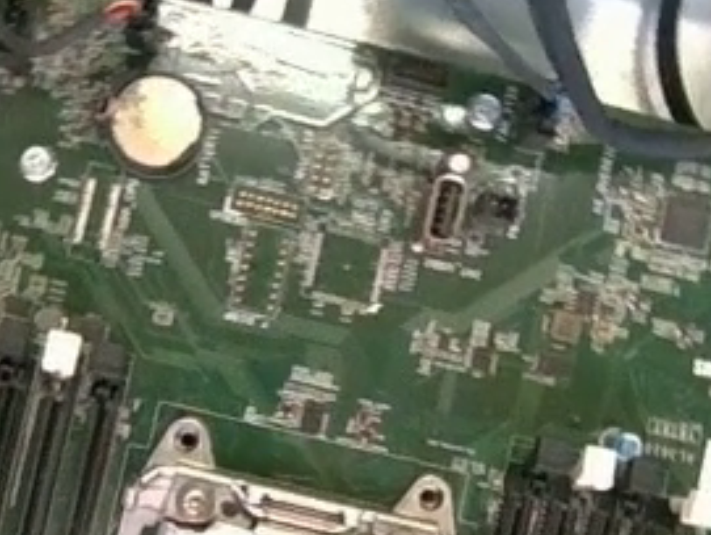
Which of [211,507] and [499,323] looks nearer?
[211,507]

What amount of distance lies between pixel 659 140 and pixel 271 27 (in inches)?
3.51

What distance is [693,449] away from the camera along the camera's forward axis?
0.797 ft

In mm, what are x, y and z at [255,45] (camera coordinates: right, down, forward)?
(-23, -49, 239)

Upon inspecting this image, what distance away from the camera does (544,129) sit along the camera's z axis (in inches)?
9.46

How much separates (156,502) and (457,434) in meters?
0.069

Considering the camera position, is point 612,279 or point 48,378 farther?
point 612,279

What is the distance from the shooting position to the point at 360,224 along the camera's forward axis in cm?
23.7

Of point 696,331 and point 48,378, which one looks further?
point 696,331

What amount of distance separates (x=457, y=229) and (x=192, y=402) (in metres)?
0.068

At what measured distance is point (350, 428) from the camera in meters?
0.231

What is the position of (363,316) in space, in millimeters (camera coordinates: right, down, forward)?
(1, 11, 235)

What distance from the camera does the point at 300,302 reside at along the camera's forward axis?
0.233 metres

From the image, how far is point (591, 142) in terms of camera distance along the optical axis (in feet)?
0.814

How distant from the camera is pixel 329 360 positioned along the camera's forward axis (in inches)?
9.15

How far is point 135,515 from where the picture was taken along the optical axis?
0.221m

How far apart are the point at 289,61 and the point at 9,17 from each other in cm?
6.2
